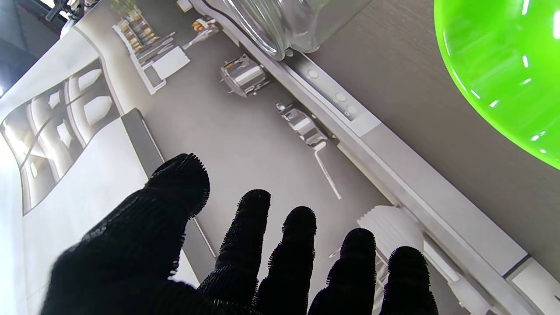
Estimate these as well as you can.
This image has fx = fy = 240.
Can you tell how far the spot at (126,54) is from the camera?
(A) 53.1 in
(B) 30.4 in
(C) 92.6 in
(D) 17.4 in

(B)

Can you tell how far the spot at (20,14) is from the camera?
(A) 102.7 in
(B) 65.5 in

(A)

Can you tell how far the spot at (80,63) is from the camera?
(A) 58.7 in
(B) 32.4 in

(B)

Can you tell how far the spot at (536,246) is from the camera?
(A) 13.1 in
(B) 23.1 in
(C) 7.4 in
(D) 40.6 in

(A)

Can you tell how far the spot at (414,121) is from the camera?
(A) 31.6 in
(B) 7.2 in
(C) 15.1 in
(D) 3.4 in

(C)

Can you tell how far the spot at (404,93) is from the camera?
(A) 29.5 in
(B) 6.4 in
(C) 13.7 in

(C)

